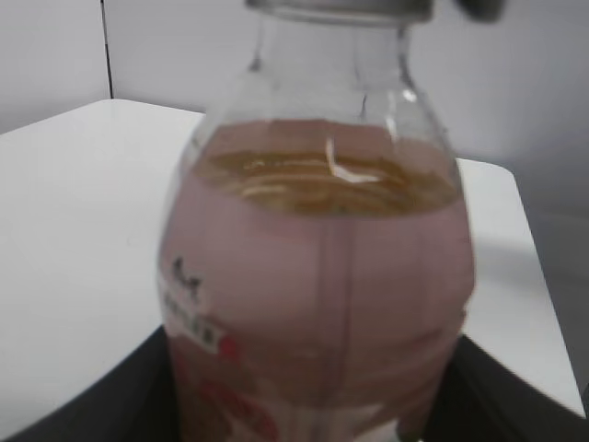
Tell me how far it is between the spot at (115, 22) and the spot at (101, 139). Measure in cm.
21.1 centimetres
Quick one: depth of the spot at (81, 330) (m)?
0.252 metres.
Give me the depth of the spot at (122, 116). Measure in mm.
589 millimetres, roughly.
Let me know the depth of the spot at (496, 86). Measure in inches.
It's 19.9 inches away.
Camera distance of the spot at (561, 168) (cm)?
51.4 centimetres or so.
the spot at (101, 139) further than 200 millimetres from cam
Yes.
